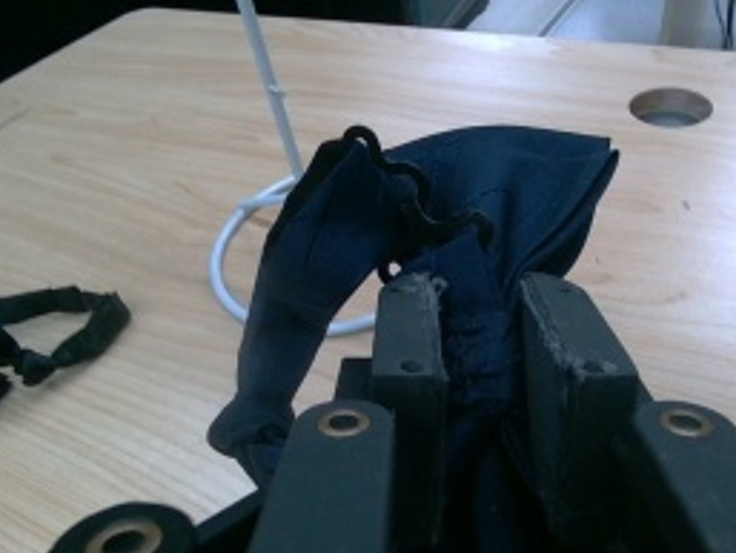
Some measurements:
From where the picture was taken, the spot at pixel (156, 477) is about 0.25 m away.
From where the picture was taken, the spot at pixel (325, 73) is about 0.49 m away.
From where the picture was taken, the spot at pixel (577, 30) is about 1.95 m away.
